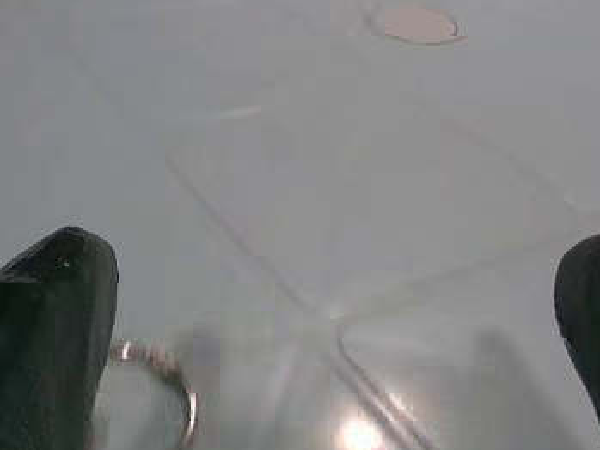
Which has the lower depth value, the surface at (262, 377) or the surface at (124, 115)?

surface at (262, 377)

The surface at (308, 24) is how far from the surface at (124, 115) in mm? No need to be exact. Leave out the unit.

122

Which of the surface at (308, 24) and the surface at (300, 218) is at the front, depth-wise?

surface at (300, 218)

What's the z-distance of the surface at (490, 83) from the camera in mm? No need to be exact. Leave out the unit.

312

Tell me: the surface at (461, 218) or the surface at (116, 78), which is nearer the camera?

surface at (461, 218)

